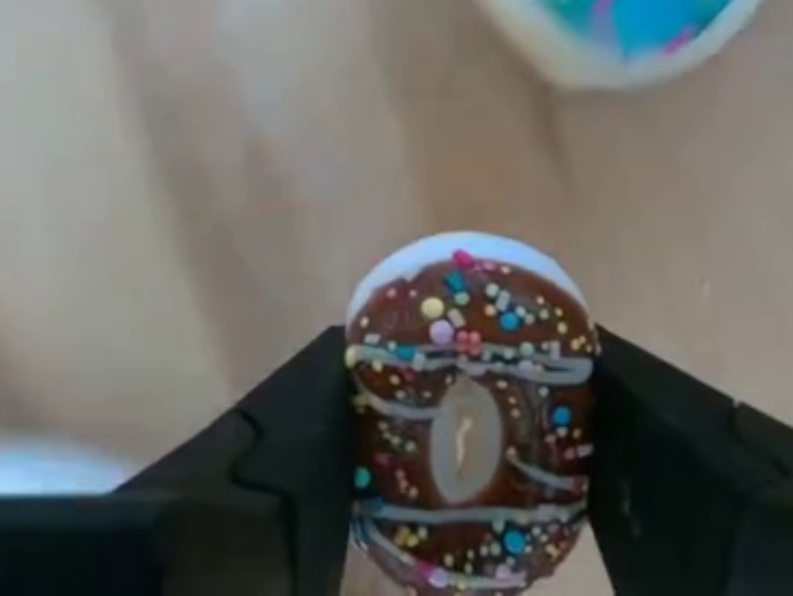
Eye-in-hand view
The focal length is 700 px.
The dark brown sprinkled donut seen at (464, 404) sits 2.7 centimetres from the gripper's fingertips.
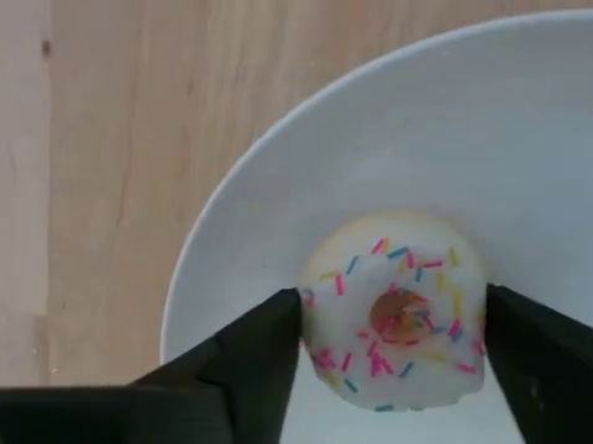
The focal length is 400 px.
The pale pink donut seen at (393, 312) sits 1.7 centimetres from the gripper's fingertips.
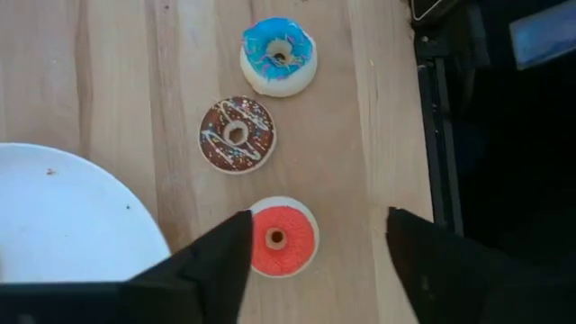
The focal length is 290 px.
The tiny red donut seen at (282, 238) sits 7.2 centimetres from the gripper's fingertips.
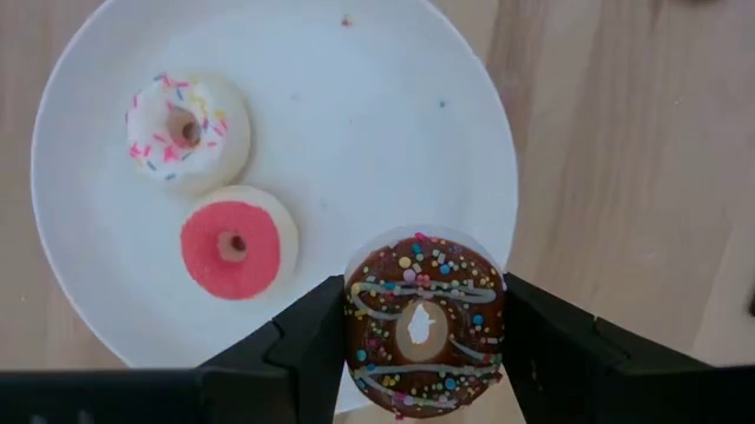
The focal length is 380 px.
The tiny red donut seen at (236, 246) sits 9.1 centimetres from the gripper's fingertips.
